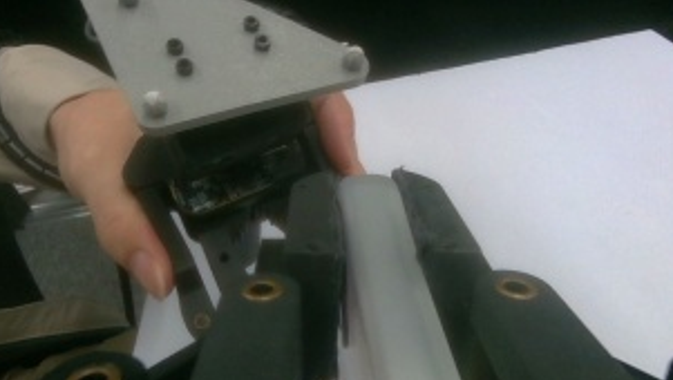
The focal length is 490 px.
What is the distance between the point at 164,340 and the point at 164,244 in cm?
17.9

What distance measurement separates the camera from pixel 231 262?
0.534 feet

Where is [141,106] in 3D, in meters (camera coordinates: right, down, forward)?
(-0.048, -0.021, 0.117)

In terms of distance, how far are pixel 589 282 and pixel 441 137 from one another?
0.172 m

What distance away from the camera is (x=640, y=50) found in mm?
480

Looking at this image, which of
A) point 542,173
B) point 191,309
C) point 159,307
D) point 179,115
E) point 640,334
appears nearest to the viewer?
point 179,115

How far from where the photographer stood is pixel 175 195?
0.532 feet

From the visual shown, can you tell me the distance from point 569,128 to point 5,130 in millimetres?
395

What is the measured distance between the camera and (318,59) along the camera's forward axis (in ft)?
0.425

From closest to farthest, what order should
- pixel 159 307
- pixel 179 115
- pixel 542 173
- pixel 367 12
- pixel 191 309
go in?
pixel 179 115
pixel 191 309
pixel 159 307
pixel 542 173
pixel 367 12

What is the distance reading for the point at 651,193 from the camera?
0.343 meters

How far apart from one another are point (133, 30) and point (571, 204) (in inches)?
12.41

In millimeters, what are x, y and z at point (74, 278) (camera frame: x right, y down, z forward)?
(-787, 266, 1435)

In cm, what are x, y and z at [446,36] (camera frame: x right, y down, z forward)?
(23.3, -32.7, 103.7)

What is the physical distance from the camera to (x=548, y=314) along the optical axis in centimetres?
6.6

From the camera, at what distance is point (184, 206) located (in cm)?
16.0

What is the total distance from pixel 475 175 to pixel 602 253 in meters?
0.105

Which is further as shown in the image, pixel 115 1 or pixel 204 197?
pixel 204 197

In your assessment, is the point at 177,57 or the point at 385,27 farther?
the point at 385,27

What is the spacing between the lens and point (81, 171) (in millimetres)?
174

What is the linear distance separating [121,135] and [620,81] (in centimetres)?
43.7

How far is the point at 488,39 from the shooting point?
1.082m
